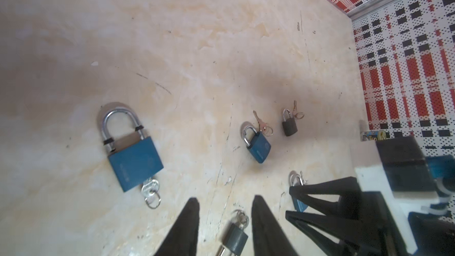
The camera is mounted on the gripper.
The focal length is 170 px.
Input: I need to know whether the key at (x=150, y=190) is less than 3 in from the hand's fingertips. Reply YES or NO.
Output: NO
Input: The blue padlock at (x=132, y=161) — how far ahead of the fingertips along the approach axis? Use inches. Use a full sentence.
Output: Along the gripper's pointing direction, the blue padlock at (x=132, y=161) lies ahead of the fingertips by 3.2 in.
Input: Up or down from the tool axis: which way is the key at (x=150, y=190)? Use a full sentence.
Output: To aim directly at the key at (x=150, y=190), the end effector must shift, in its own frame, down.
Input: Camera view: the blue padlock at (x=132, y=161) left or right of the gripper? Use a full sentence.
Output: Aligning the TCP with the blue padlock at (x=132, y=161) requires a shift to the left.
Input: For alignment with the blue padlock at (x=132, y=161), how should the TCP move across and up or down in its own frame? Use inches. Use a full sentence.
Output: To center the blue padlock at (x=132, y=161) on the tool axis, the gripper moves 3.8 in to the left and 1.7 in down.
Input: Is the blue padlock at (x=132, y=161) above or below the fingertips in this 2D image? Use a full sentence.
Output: The blue padlock at (x=132, y=161) appears above the fingertips in the 2D image.
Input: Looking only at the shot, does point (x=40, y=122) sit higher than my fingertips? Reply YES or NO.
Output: YES.
